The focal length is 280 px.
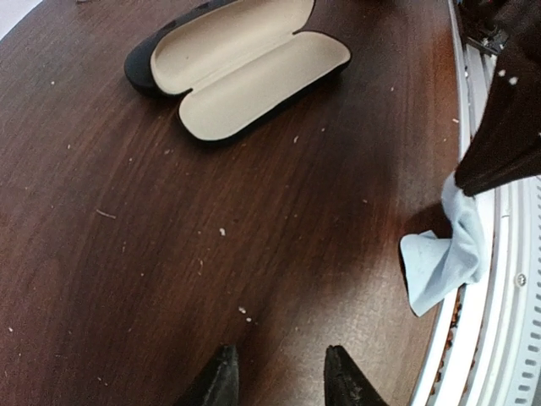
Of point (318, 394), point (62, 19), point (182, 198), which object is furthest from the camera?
point (62, 19)

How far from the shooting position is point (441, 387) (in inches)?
5.79

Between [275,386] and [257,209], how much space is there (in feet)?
0.37

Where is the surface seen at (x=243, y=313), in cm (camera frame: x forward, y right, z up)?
(16.2, -2.0, -6.1)

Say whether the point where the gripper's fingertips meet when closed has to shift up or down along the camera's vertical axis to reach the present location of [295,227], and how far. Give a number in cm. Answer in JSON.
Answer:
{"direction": "up", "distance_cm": 4.3}

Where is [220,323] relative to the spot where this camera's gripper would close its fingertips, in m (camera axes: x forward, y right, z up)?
(0.066, -0.036, -0.014)

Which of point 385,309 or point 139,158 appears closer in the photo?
point 385,309

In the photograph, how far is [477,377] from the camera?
0.15 m

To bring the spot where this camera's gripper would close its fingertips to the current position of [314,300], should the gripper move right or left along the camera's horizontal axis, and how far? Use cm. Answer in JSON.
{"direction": "right", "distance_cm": 2.1}

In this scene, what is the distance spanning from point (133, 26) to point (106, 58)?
0.06m

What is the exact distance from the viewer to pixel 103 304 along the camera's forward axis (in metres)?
0.16

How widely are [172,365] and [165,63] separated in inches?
7.72

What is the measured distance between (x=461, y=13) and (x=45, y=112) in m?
0.56

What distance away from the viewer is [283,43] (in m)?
0.22

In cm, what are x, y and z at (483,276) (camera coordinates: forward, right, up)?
(17.5, 15.7, -4.9)

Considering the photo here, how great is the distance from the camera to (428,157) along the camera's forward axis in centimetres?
20.7

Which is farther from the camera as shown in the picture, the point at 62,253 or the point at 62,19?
the point at 62,19

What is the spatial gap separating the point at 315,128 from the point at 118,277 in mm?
177

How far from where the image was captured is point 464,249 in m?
0.15

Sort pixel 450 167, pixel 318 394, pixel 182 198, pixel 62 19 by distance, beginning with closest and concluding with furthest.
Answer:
1. pixel 318 394
2. pixel 182 198
3. pixel 450 167
4. pixel 62 19

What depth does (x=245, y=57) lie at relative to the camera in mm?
207

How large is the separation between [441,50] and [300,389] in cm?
36.8

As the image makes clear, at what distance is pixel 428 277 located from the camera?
17.1 cm

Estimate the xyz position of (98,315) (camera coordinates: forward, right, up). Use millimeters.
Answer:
(155, -119, -68)

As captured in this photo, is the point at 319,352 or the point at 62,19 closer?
the point at 319,352

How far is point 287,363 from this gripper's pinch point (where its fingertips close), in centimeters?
7.0

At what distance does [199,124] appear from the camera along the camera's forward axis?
0.19 meters
